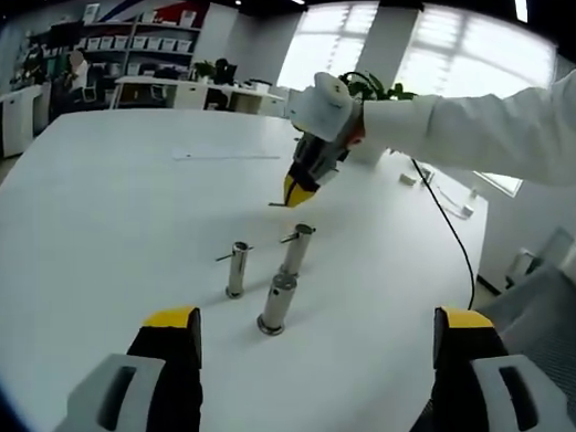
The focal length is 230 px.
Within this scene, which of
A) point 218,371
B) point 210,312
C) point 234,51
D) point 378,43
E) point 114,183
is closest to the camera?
point 218,371

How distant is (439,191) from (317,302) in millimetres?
999

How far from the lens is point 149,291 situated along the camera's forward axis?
0.196 metres

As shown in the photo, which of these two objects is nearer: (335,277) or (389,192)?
(335,277)

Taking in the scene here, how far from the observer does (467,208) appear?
758 mm

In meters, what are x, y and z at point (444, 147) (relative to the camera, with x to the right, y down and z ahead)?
(0.205, -0.090, 0.248)

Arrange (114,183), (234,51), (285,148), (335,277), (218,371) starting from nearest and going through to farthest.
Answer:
1. (218,371)
2. (335,277)
3. (114,183)
4. (285,148)
5. (234,51)

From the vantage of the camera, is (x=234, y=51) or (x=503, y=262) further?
(x=234, y=51)

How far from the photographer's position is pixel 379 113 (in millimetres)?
266

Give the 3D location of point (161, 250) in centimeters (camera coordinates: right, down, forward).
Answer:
(-15.0, 4.1, 24.6)

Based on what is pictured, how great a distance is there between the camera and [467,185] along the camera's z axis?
1.791 meters

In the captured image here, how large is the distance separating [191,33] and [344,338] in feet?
18.571

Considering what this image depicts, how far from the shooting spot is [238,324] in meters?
0.199

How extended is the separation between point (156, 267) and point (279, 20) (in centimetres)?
546.1

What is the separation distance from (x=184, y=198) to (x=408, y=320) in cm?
36.7

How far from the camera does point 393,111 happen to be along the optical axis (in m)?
0.260

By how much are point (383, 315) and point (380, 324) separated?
0.053 feet

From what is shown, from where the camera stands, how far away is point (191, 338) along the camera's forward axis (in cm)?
8.2

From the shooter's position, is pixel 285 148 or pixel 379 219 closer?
pixel 379 219

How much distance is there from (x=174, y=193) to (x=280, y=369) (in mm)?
302

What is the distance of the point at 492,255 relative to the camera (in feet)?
5.326

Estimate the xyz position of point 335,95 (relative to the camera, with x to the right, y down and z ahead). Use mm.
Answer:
(47, -126, 217)

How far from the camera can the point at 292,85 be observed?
3.674 meters
